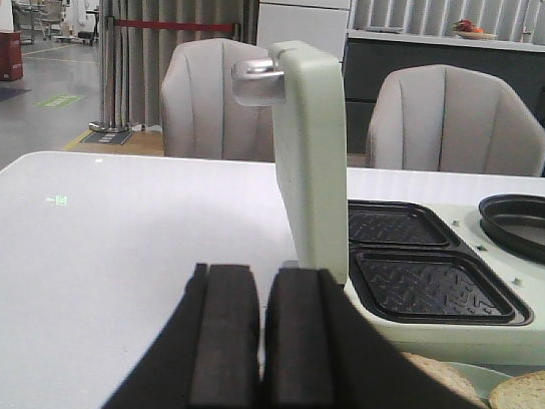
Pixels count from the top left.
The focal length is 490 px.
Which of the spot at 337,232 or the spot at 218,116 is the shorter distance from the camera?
The spot at 337,232.

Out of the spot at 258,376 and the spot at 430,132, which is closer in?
The spot at 258,376.

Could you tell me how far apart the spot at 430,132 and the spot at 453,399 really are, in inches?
56.3in.

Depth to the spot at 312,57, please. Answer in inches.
12.8in.

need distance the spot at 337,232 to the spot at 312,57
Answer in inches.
4.6in.

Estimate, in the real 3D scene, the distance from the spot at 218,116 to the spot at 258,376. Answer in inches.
67.1in.

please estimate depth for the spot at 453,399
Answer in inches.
2.8in.

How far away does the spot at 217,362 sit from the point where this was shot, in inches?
3.2in.

